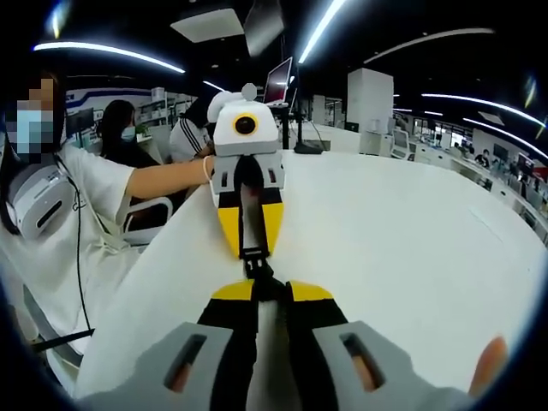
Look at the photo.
which of pixel (349, 160) and pixel (376, 197) does the camera see from farther away
pixel (349, 160)
Work out whether pixel (283, 318) or pixel (298, 133) is the more distant one.
pixel (298, 133)
Depth estimate for pixel (214, 83), please.
around 490 centimetres
Pixel (298, 133) and pixel (214, 83): distance?
around 521 centimetres
What's the z-distance of pixel (159, 193) from the camera?
around 34 centimetres
